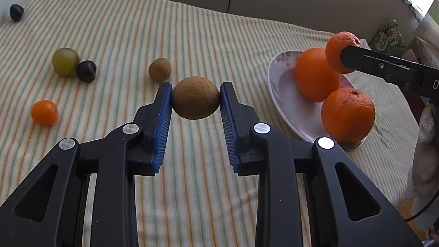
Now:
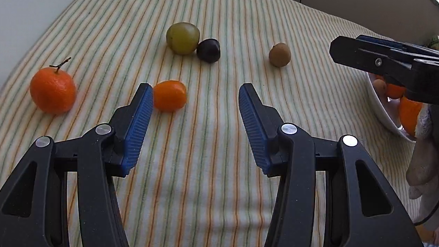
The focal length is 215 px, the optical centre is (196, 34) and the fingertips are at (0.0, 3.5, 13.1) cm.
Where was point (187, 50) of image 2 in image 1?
[66, 72]
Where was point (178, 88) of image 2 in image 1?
[48, 106]
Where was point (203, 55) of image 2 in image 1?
[80, 75]
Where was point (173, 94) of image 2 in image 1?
[44, 111]
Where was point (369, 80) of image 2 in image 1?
[269, 86]
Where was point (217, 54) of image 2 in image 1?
[91, 75]
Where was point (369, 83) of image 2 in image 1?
[269, 89]
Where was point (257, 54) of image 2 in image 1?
[139, 70]
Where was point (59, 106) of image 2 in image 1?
out of view
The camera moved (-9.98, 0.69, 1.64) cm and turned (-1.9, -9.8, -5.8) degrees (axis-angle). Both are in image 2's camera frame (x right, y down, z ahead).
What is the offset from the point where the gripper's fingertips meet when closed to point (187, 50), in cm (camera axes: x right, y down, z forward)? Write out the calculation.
Same point in image 1: (66, 72)
Lens distortion: too large to triangulate
Estimated depth ≈ 20.7 cm
Right of the camera = (x − centre x) × depth ÷ focal length = (187 − 196) × 20.7 ÷ 215 = -0.9 cm
Down from the camera = (y − centre y) × depth ÷ focal length = (50 − 34) × 20.7 ÷ 215 = 1.5 cm
Offset = (right, down, depth) − fingertips = (-0.9, 1.5, 20.7) − (0.0, 3.5, 13.1) = (-0.9, -2.0, 7.6) cm
Between the fingers? no
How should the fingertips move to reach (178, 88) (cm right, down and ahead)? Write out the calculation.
Same point in image 1: (48, 106)
Lens distortion: too large to triangulate
Estimated depth ≈ 16.0 cm
Right of the camera = (x − centre x) × depth ÷ focal length = (178 − 196) × 16.0 ÷ 215 = -1.3 cm
Down from the camera = (y − centre y) × depth ÷ focal length = (88 − 34) × 16.0 ÷ 215 = 4.0 cm
Offset = (right, down, depth) − fingertips = (-1.3, 4.0, 16.0) − (0.0, 3.5, 13.1) = (-1.3, 0.5, 2.9) cm
Between the fingers? no
